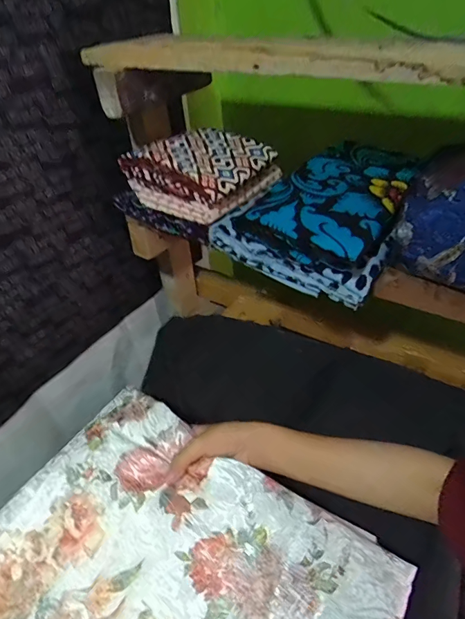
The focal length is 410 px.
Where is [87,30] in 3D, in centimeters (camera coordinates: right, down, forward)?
(-20.1, -38.7, 56.3)

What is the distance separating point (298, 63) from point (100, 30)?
33.3cm

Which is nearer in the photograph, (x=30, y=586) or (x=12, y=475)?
(x=30, y=586)

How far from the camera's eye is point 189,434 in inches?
18.06

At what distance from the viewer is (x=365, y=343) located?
689mm

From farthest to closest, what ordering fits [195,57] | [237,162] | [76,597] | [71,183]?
[71,183]
[237,162]
[195,57]
[76,597]

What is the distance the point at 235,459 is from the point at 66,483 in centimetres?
18.8

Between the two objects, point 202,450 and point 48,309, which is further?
point 48,309

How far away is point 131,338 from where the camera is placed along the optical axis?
0.85 meters

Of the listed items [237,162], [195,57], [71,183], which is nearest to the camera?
[195,57]

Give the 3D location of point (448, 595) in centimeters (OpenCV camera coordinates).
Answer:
(21.6, 28.6, 40.7)

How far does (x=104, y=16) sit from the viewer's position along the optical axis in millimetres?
576

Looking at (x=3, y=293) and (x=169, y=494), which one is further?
(x=3, y=293)

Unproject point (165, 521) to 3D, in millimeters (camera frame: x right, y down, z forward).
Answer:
(-67, 211, 404)

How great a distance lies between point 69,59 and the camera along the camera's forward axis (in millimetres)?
551

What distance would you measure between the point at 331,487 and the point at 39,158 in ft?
1.85

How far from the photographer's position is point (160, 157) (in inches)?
20.76

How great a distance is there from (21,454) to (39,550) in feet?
1.03

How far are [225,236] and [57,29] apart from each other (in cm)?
35.6

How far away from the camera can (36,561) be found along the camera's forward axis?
408 millimetres

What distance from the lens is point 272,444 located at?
0.45 metres

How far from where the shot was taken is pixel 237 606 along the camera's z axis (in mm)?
364

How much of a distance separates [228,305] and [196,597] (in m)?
0.51
